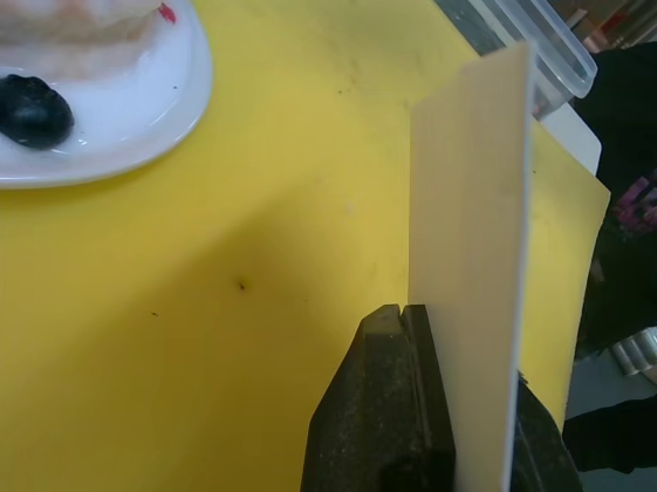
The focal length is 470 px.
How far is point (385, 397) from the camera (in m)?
0.065
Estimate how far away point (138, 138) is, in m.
0.114
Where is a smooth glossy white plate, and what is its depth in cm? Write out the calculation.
Position in the image: (132, 116)
Opposite edges: (85, 82), (142, 165)
Span in pixels = sqrt((142 - 85)^2 + (165 - 82)^2) = 101 px
Actual span ≈ 2.4 cm
Depth = focal length * actual span / span in pixels = 470 * 2.4 / 101 = 11.2 cm
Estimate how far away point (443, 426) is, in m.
0.061
